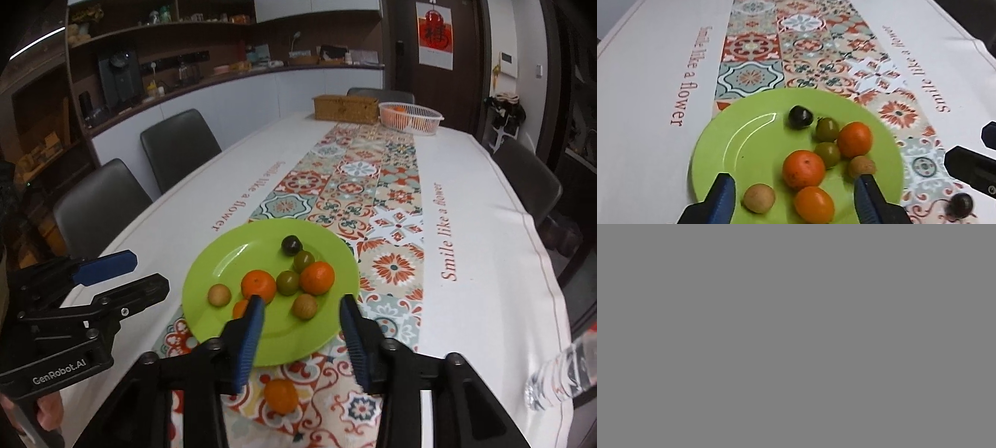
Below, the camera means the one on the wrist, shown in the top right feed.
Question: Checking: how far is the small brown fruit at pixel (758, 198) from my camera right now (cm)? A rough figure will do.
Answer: approx. 24cm

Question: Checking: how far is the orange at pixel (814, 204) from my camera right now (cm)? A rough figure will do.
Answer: approx. 23cm

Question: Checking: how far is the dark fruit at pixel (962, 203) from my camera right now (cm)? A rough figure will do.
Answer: approx. 24cm

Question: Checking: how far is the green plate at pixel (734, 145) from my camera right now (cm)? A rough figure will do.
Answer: approx. 30cm

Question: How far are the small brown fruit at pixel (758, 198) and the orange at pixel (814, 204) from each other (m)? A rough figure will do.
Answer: approx. 0.05m

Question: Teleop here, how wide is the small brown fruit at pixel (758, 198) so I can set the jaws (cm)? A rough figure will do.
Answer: approx. 3cm

